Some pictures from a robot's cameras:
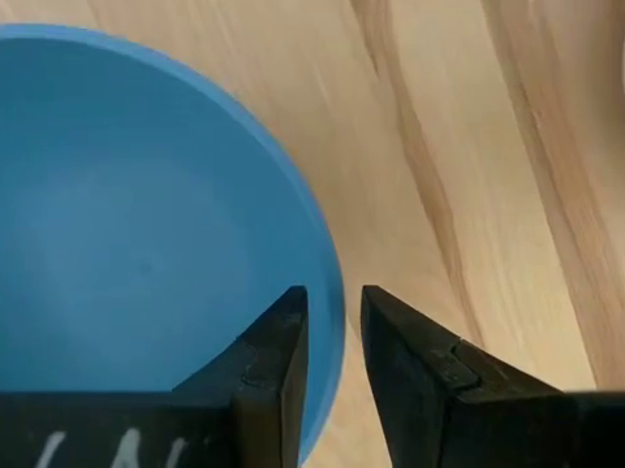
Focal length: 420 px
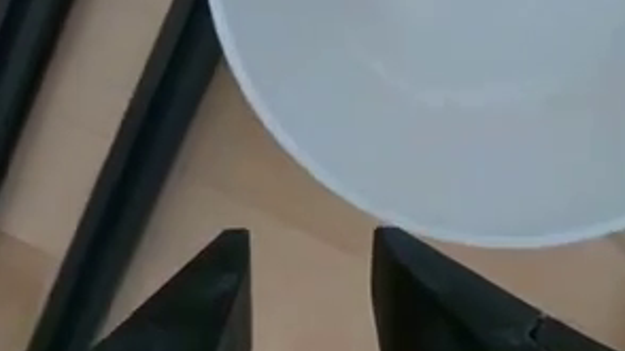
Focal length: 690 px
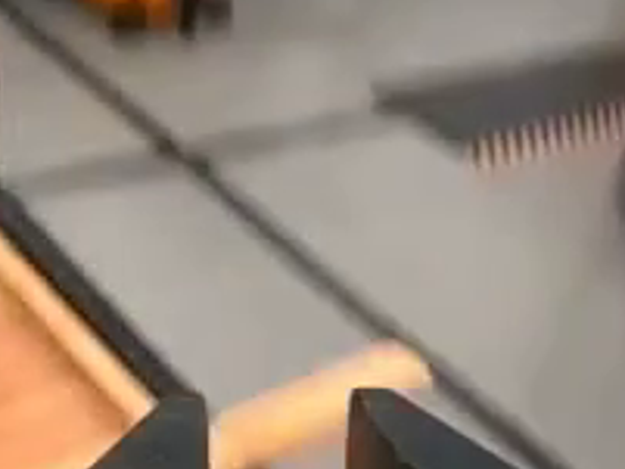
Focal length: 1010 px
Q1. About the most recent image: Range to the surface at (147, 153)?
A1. The range from the camera to the surface at (147, 153) is 2.520m.

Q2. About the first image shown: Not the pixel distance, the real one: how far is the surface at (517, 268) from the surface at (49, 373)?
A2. The real-world distance between the surface at (517, 268) and the surface at (49, 373) is approximately 0.193m.

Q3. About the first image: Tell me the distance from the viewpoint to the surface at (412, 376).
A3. In camera coordinates, the surface at (412, 376) has a depth of 0.072m.

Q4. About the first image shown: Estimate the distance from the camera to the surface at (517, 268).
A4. The surface at (517, 268) sits 0.182m from the camera.

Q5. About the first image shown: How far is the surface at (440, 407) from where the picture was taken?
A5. Relative to the camera, the surface at (440, 407) sits at a depth of 0.062m.

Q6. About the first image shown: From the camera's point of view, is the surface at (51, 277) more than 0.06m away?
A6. yes

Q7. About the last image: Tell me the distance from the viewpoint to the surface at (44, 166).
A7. The camera is separated from the surface at (44, 166) by 2.382m.

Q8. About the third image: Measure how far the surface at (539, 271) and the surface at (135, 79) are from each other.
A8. The direct distance between the surface at (539, 271) and the surface at (135, 79) works out to 1.243m.

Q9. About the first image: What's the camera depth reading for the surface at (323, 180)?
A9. The surface at (323, 180) is at a depth of 0.172m.

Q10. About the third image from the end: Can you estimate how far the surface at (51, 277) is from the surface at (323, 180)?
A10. The distance separating the surface at (323, 180) and the surface at (51, 277) is roughly 0.112m.

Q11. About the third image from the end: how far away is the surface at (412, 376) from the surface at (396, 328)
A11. distance from the surface at (396, 328) to the surface at (412, 376) is roughly 0.012m

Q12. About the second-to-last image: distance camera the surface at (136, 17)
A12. Seen from the camera, the surface at (136, 17) lies at a depth of 0.227m.

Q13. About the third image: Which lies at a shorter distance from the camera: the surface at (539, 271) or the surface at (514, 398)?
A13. From the camera's viewpoint, the closer of the surface at (539, 271) and the surface at (514, 398) is the surface at (514, 398).

